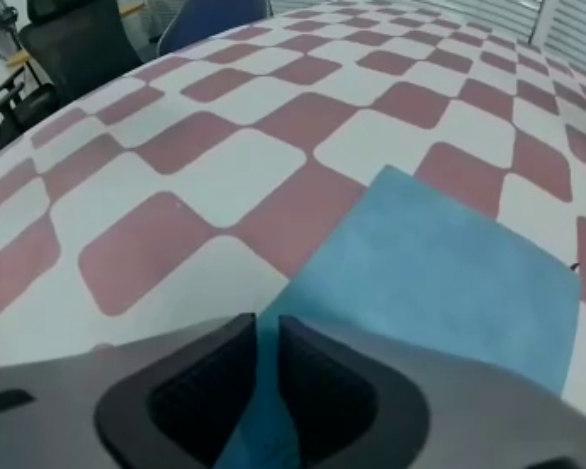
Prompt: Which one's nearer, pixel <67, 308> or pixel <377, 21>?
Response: pixel <67, 308>

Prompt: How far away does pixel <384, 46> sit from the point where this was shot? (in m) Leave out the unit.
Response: 0.319

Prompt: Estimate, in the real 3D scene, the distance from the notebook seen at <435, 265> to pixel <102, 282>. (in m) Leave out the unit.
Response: 0.196

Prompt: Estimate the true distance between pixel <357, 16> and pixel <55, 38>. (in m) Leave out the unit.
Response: 1.394

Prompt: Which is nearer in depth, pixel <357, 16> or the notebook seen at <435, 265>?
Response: notebook seen at <435, 265>

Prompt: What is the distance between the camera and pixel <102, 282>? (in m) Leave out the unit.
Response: 0.134

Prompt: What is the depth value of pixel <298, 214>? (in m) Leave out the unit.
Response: 0.161

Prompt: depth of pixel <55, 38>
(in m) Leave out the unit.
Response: 0.687

